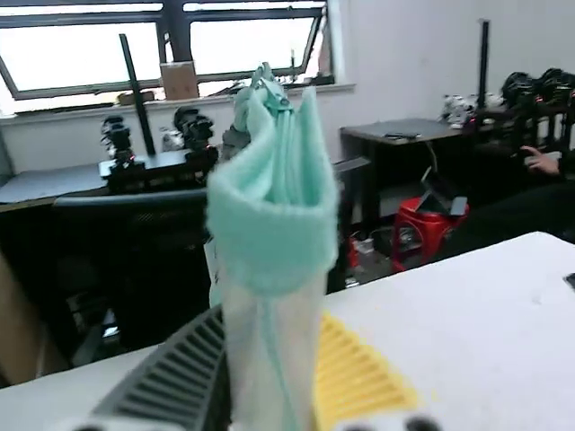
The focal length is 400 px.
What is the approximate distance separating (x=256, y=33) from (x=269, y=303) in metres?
2.200

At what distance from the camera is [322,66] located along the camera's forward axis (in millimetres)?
2302

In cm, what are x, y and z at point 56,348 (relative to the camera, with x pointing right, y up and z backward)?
(-79.0, -44.8, -138.2)

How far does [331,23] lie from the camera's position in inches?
88.11

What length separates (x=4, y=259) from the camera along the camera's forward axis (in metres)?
1.296

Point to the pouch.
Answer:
(269, 233)

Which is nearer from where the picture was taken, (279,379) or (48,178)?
(279,379)

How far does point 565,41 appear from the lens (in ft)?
7.119

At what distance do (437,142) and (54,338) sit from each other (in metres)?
1.989

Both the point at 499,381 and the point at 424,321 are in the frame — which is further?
the point at 424,321

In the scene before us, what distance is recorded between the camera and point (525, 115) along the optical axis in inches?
69.29

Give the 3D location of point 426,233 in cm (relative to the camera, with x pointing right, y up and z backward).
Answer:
(58.4, -7.3, -172.6)

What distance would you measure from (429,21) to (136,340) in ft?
7.884

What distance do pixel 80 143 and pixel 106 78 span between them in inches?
12.78

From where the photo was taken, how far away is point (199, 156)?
4.112 feet

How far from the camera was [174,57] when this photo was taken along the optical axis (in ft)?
6.327

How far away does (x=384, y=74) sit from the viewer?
2375 millimetres

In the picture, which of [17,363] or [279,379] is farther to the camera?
[17,363]
